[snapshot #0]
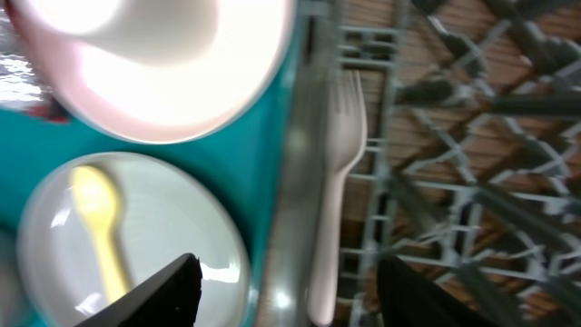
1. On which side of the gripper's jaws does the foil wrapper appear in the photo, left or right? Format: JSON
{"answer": "left"}
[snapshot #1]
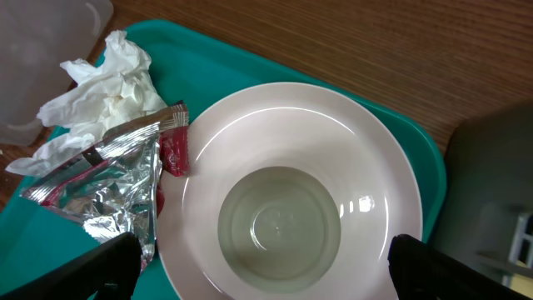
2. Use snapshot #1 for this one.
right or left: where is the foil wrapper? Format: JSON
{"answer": "left"}
